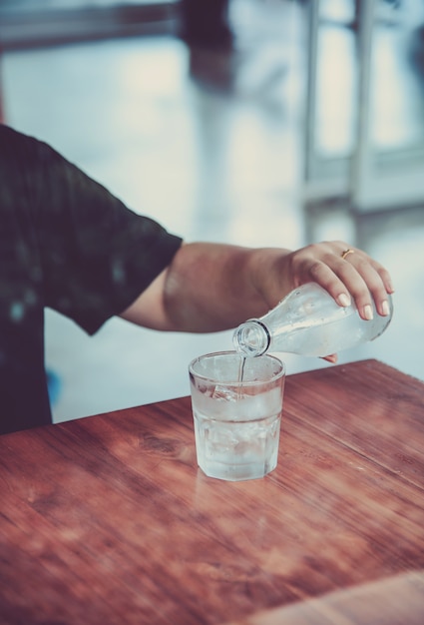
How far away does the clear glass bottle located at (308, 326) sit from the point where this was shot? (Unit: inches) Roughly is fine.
The clear glass bottle located at (308, 326) sits about 56 inches away.
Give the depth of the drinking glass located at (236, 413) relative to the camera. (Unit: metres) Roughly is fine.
That's 1.31 metres.
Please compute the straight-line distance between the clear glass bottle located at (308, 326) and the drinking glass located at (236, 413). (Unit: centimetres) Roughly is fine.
It comes to 16 centimetres.
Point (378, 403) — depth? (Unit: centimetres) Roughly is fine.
The depth is 145 centimetres.
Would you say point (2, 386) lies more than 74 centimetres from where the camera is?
yes
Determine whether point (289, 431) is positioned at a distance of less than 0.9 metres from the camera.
no
